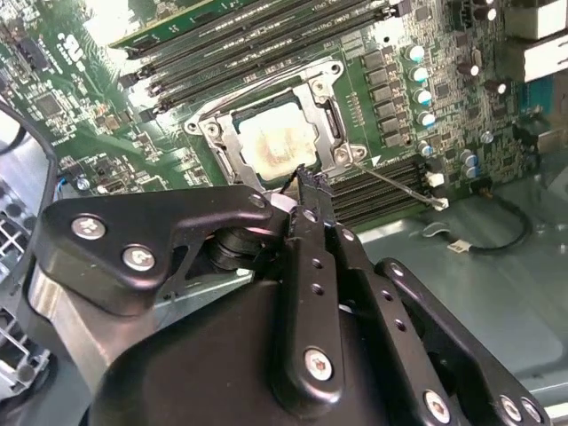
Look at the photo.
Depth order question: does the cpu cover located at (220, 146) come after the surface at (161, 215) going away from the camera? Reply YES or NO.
YES
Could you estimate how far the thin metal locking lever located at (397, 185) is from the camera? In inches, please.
Somewhere near 9.5 in.
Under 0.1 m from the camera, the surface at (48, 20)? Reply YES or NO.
NO
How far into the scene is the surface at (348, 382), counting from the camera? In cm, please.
Roughly 7.0 cm from the viewpoint.
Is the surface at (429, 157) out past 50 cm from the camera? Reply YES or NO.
NO
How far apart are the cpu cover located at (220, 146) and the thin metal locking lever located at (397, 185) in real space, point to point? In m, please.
Around 0.121 m, point to point.
